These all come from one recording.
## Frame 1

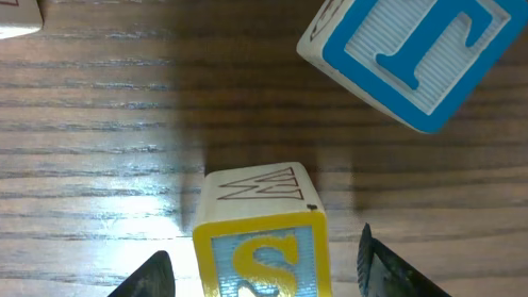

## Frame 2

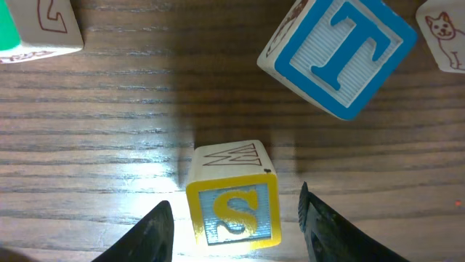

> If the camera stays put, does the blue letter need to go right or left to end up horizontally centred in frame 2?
Left
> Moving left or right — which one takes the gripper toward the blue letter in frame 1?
Right
